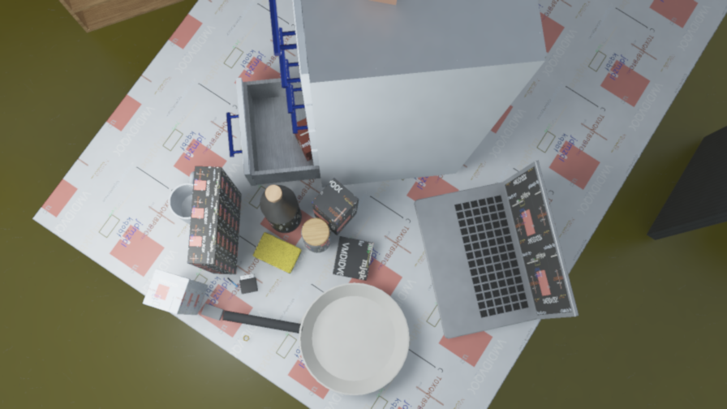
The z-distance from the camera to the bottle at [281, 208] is 1.4 meters.
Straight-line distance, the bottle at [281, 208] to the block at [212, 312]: 0.3 meters.
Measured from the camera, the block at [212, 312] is 1.6 meters away.
